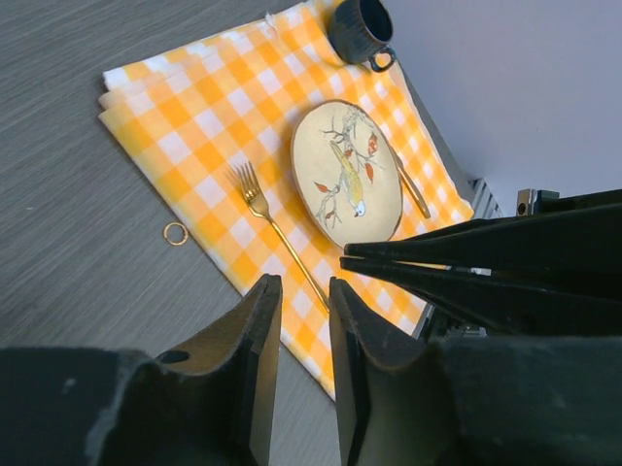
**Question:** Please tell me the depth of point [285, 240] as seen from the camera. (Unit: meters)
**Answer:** Around 0.421 m

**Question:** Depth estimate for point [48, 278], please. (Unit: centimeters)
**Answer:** Around 28.0 cm

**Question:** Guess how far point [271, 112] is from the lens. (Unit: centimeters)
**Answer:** Around 43.8 cm

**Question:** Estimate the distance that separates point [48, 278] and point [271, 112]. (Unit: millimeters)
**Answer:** Around 278 mm

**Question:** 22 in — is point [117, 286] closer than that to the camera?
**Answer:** Yep

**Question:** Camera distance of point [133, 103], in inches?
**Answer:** Around 13.1 in

